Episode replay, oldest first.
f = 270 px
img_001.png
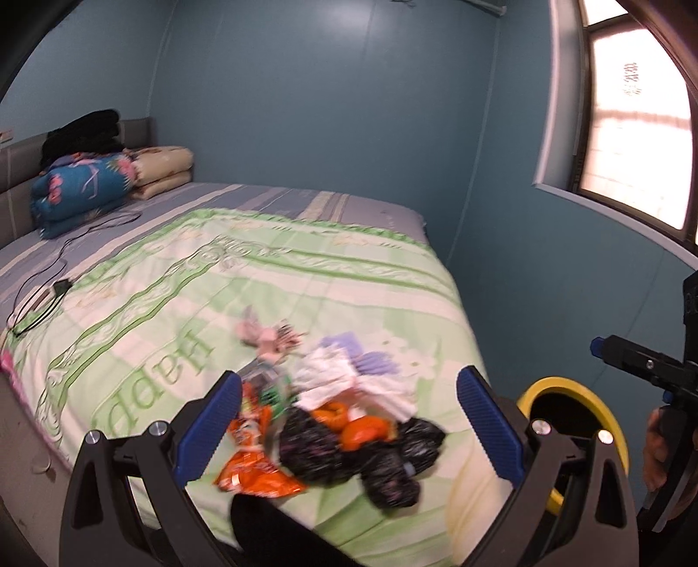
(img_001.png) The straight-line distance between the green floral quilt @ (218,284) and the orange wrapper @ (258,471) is 42.6 cm.
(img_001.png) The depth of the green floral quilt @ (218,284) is 52.8 cm.
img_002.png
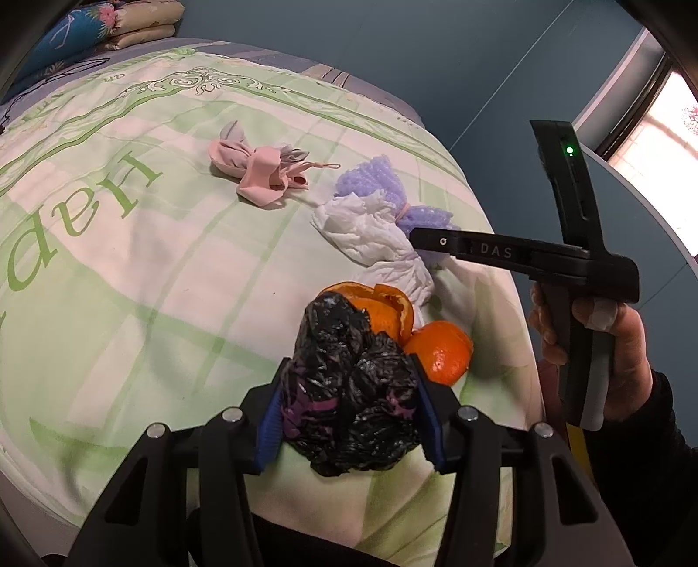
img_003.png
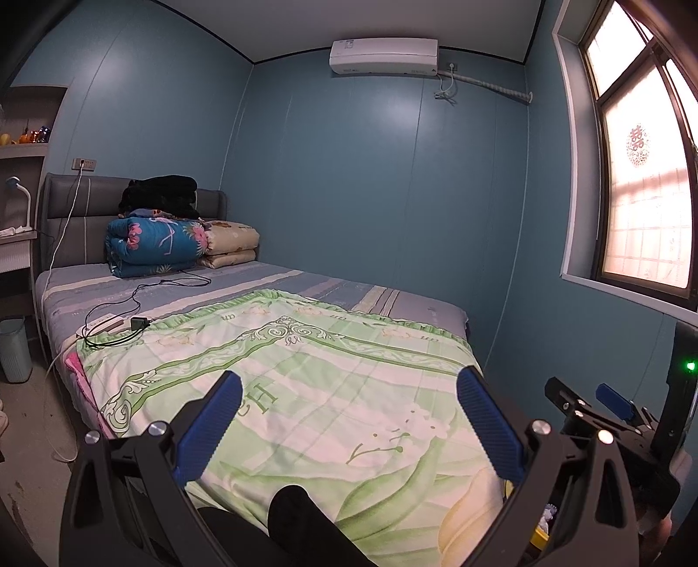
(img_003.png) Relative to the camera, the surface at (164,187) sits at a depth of 127.8 cm.
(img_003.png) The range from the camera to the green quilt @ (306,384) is 57.7 cm.
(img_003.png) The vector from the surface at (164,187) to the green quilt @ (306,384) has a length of 153.7 cm.
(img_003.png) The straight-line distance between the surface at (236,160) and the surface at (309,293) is 176.1 cm.
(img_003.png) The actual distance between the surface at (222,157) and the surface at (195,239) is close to 133.2 cm.
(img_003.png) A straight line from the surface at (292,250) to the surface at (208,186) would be 113.9 cm long.
